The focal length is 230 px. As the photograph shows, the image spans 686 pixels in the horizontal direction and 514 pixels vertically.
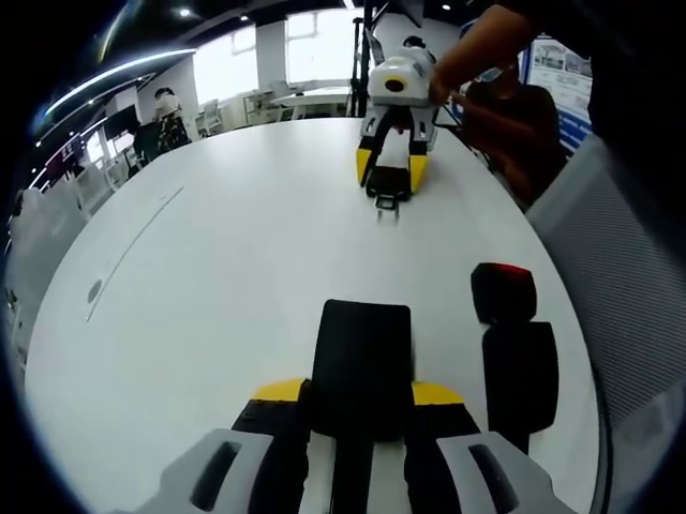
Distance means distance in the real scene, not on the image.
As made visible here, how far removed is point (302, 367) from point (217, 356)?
0.214 ft

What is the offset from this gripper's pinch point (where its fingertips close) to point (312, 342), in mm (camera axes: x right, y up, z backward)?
(-31, 13, -30)

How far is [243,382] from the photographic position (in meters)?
0.124

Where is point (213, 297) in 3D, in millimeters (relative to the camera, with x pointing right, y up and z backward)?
(-118, -19, -166)

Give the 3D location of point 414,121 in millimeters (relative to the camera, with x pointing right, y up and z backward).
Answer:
(79, 198, -238)

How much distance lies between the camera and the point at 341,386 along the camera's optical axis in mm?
95

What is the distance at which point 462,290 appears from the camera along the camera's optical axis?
173 mm

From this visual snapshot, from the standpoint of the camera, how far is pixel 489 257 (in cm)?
19.7

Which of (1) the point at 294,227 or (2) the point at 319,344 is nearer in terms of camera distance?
(2) the point at 319,344

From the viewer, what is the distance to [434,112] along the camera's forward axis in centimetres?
23.1

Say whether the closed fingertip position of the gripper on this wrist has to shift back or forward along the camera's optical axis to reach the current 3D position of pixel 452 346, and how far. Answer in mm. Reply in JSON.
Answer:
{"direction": "forward", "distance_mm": 26}

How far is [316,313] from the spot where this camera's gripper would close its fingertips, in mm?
61

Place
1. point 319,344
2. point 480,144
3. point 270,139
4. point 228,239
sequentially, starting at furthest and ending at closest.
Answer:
point 480,144 → point 270,139 → point 228,239 → point 319,344

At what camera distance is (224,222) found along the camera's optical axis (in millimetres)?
233

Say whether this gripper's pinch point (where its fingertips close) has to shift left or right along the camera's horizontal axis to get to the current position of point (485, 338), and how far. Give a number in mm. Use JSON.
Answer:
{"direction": "right", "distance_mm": 84}

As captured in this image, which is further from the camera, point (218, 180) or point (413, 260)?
point (218, 180)

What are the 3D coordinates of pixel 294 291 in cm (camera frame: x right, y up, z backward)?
(-4.6, -1.4, -17.2)

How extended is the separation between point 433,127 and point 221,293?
302 mm

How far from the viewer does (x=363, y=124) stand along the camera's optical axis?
0.257m

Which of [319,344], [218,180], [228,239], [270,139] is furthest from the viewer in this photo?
[270,139]

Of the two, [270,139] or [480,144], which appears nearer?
[270,139]

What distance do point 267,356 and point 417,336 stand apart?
103 millimetres

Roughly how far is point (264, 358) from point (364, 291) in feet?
0.289

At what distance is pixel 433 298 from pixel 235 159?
45.3 centimetres

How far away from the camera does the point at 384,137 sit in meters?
0.269

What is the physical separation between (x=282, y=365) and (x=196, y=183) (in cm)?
38.0

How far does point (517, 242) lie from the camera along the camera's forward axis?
0.704ft
